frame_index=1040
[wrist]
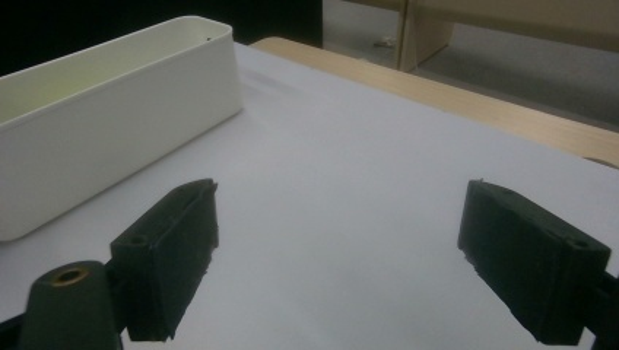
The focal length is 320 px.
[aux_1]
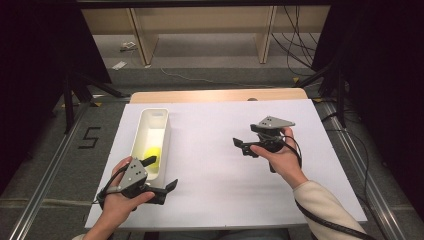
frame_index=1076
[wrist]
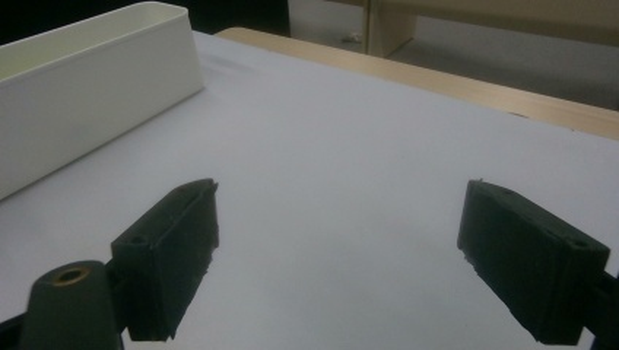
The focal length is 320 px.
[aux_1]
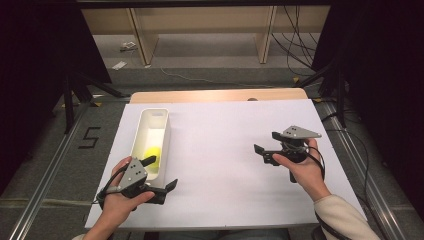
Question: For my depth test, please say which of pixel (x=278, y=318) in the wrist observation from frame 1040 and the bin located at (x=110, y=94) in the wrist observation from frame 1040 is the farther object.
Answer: bin located at (x=110, y=94) in the wrist observation from frame 1040

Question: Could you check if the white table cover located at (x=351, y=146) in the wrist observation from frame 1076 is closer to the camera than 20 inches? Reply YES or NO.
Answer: YES

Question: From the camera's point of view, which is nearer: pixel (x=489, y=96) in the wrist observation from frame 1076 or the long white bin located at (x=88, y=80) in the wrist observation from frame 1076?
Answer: long white bin located at (x=88, y=80) in the wrist observation from frame 1076

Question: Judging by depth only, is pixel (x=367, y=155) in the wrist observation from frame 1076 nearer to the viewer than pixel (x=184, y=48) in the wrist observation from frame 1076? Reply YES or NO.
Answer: YES

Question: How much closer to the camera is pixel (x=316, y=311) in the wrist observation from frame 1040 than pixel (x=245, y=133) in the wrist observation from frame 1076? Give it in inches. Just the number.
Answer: 5

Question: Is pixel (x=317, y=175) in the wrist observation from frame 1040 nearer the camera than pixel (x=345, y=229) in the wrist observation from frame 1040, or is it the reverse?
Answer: pixel (x=345, y=229) in the wrist observation from frame 1040

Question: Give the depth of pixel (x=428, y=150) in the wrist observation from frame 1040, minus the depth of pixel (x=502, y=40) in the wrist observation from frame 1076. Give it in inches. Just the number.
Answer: -68

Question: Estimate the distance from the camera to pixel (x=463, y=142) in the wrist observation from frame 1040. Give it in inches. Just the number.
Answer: 13

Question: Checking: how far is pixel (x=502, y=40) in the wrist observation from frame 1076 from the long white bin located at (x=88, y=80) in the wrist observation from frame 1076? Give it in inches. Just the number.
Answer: 95

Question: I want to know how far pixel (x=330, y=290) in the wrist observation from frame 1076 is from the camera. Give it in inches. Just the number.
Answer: 8

